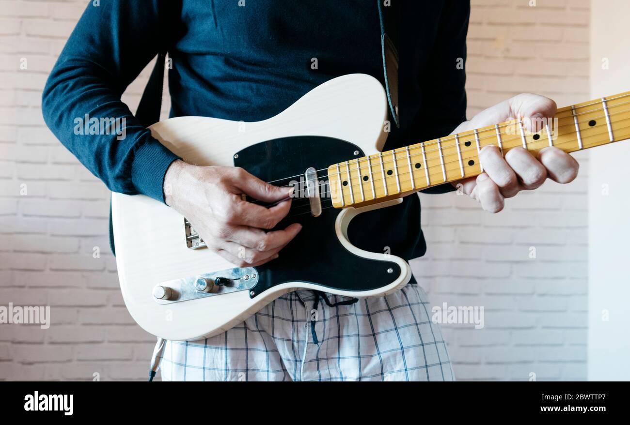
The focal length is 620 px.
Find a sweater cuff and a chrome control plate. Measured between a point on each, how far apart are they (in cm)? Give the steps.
Sweater cuff: at (151, 168), depth ≈ 81.6 cm
Chrome control plate: at (192, 293), depth ≈ 84.4 cm
Offset across the image ≈ 17.6 cm
Depth offset = 84.4 − 81.6 = 2.8 cm
Total distance = √(offset across the image² + depth offset²) = √(17.6² + 2.8²) = 17.8 cm
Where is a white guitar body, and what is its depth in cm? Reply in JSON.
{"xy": [220, 144], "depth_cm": 85.4}
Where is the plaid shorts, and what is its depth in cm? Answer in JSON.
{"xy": [322, 341], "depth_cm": 86.5}
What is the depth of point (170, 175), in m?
0.812
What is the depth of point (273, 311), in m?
0.866
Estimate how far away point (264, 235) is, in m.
0.787
